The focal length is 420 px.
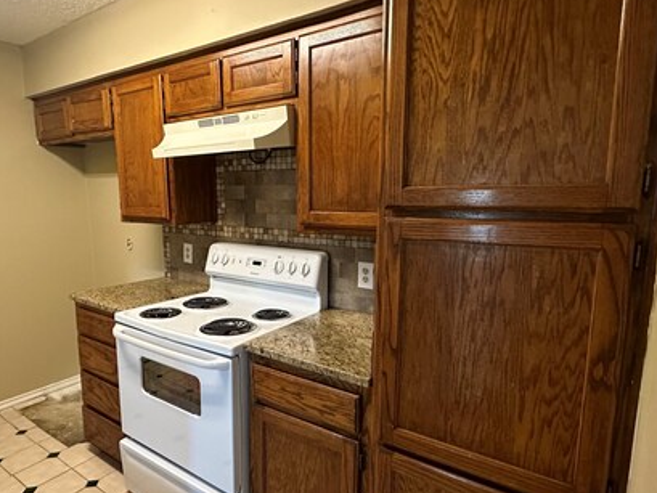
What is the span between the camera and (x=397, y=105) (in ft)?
3.59

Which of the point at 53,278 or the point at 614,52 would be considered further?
the point at 53,278

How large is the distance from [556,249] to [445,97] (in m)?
0.44

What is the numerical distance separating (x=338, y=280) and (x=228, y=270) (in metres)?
0.63

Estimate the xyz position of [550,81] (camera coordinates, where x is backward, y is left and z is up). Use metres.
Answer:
(-0.93, -0.47, 0.35)

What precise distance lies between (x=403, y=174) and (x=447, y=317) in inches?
15.2

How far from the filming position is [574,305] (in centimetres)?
95

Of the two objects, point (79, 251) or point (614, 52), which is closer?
point (614, 52)

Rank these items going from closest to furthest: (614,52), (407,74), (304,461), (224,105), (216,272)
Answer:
(614,52) → (407,74) → (304,461) → (224,105) → (216,272)

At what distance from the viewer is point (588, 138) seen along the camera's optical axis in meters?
0.91

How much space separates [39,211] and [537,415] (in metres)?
3.21

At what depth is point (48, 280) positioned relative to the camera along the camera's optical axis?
9.64 ft

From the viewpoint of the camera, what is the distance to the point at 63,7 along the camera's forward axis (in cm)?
219

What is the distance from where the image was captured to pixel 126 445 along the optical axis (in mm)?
1936

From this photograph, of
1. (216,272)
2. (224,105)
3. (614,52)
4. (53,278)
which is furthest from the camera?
(53,278)

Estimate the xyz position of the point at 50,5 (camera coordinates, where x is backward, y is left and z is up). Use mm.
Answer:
(-2161, 1476, 1271)

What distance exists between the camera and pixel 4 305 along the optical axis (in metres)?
2.72

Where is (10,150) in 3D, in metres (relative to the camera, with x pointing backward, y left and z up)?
(-2.70, 2.14, 0.64)

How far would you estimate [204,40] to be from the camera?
1.82 metres

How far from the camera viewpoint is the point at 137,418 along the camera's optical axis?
6.07 ft

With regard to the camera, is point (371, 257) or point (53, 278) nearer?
point (371, 257)

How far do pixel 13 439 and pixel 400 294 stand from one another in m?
2.72

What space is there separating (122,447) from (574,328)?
2.01m
